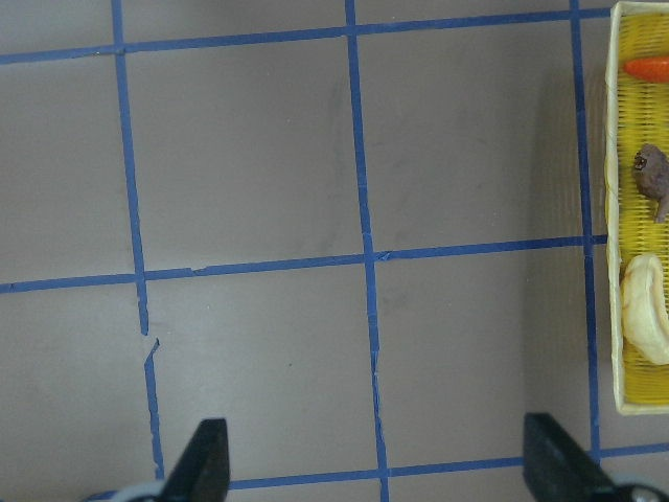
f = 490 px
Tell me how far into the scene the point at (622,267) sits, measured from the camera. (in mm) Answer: It's about 514 millimeters away.
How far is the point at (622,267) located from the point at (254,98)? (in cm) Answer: Somewhere around 42.8 centimeters.
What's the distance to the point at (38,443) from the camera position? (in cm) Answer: I'd estimate 52.5 centimeters.
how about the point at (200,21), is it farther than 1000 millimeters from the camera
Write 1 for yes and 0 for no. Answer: 0
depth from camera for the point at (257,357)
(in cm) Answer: Somewhere near 52.4 centimeters.
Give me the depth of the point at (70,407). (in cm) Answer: Roughly 52.4 centimeters from the viewpoint.
